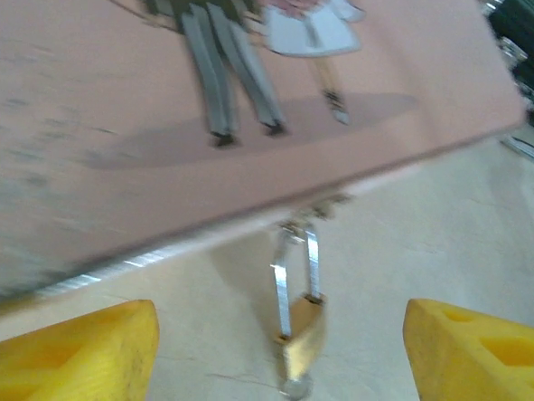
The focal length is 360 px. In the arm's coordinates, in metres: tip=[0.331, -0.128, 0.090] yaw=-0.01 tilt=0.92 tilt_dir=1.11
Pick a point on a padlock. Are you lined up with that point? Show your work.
Padlock: at (301, 333)
Where the gripper would land, going straight down: (196, 317)
Gap right in the image ≈ 0.033 m
Gap up in the image ≈ -0.007 m
Image right, in the arm's axes = (cos(yaw), sin(yaw)) = (cos(-0.01), sin(-0.01)) = (1.000, -0.010)
Image up, in the arm's axes = (-sin(yaw), cos(yaw)) = (0.010, 1.000)
Move = gap right · image right + gap up · image up = 0.033 · (1.000, -0.010) + (-0.007) · (0.010, 1.000) = (0.033, -0.007) m
Target = tip + move = (0.331, -0.128) + (0.033, -0.007) = (0.364, -0.135) m
Length of the move = √(0.033² + (-0.007)²) = 0.034 m
Lined up (within 0.02 m)? 0.034 ≥ 0.02, so no
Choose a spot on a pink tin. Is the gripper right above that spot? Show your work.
Pink tin: at (219, 101)
Where the gripper would land, going straight down: (196, 317)
Gap right in the image ≈ -0.025 m (measured in the arm's xy plane; from this camera angle, the point appears right of the landing spot)
Gap up in the image ≈ 0.050 m
Image right, in the arm's axes = (cos(yaw), sin(yaw)) = (cos(-0.01), sin(-0.01)) = (1.000, -0.010)
Image up, in the arm's axes = (-sin(yaw), cos(yaw)) = (0.010, 1.000)
Move = gap right · image right + gap up · image up = -0.025 · (1.000, -0.010) + 0.050 · (0.010, 1.000) = (-0.025, 0.050) m
Target = tip + move = (0.331, -0.128) + (-0.025, 0.050) = (0.306, -0.078) m
Length of the move = √((-0.025)² + 0.050²) = 0.056 m
Lined up (within 0.02 m)? 0.056 ≥ 0.02, so no
